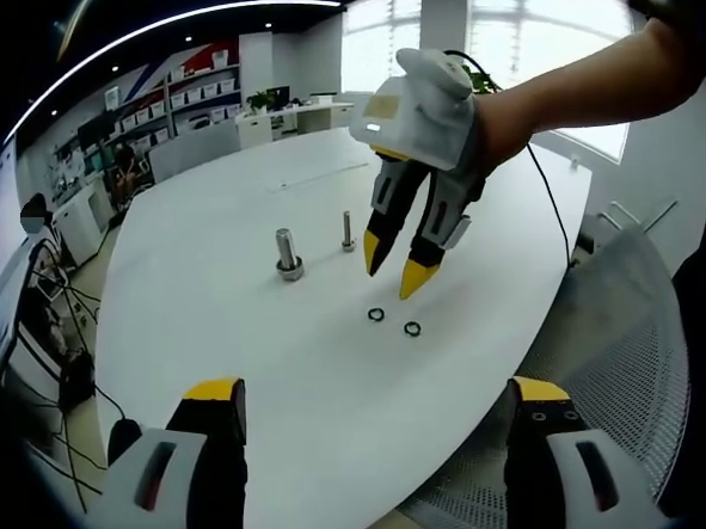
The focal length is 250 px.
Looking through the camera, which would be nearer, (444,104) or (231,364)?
(444,104)

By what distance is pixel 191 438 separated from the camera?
0.055 m

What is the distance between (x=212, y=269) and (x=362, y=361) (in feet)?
0.879

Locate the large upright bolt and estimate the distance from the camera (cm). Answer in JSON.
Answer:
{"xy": [287, 254], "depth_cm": 30.2}

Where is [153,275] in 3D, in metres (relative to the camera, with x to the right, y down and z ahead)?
(-0.349, 0.015, 0.339)

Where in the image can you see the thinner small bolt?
(349,229)

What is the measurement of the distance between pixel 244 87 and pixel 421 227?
4712 millimetres

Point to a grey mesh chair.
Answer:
(618, 327)

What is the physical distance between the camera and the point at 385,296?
295 mm

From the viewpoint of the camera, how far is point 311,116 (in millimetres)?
3028

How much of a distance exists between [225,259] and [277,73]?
197.70 inches

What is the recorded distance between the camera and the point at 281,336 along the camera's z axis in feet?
0.837

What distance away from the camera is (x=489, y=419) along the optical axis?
0.171m

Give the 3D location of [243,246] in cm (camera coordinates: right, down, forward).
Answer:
(-18.1, -3.0, 38.8)

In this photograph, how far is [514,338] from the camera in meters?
0.236

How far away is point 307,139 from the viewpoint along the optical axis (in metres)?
1.003

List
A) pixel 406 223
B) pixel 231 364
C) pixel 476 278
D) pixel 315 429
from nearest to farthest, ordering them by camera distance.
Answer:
pixel 315 429 < pixel 231 364 < pixel 476 278 < pixel 406 223

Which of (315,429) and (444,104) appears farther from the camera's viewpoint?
(315,429)

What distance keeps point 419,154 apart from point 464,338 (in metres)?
0.199

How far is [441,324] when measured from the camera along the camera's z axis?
0.855ft
